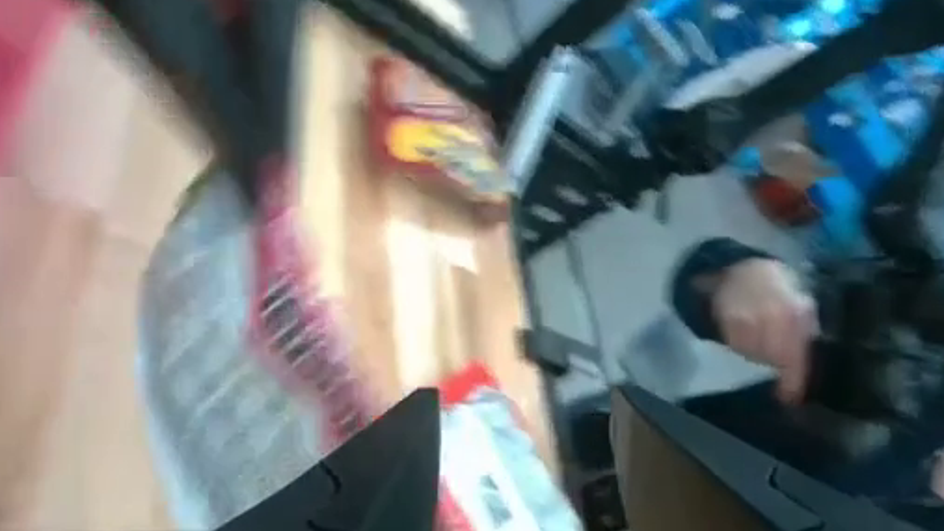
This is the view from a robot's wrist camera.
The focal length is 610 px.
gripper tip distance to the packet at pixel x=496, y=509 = 10 inches.
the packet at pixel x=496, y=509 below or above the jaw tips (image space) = Below.
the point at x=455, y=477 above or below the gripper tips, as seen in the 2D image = Below.
